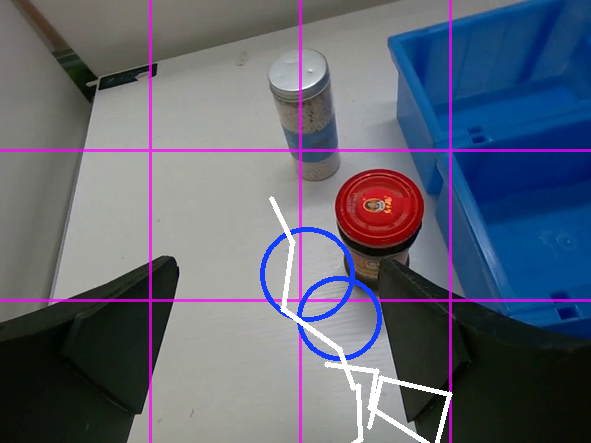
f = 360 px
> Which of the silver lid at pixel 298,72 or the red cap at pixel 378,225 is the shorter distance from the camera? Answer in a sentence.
Looking at the silver lid at pixel 298,72 and the red cap at pixel 378,225, the camera sits closer to the red cap.
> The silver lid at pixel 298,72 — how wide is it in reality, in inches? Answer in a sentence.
The silver lid at pixel 298,72 is roughly 2.2 inches across.
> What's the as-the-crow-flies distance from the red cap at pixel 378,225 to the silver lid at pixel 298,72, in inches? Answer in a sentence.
A string stretched from the red cap at pixel 378,225 to the silver lid at pixel 298,72 would measure 6.6 inches.
